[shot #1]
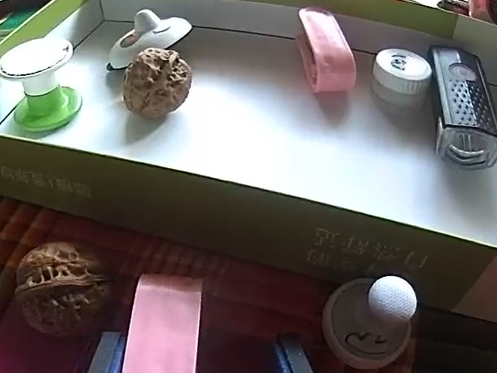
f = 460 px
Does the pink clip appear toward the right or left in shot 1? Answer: left
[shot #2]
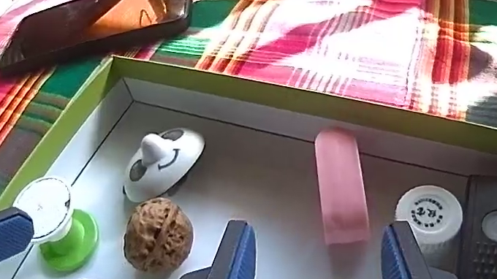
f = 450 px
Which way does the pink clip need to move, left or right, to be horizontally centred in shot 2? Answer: left
